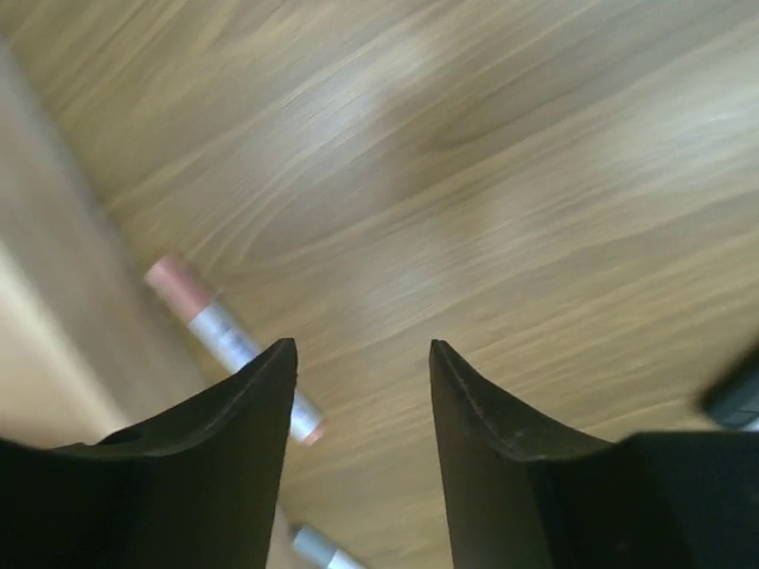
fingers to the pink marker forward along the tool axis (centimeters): 5.8
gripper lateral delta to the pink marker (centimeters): 8.6 to the left
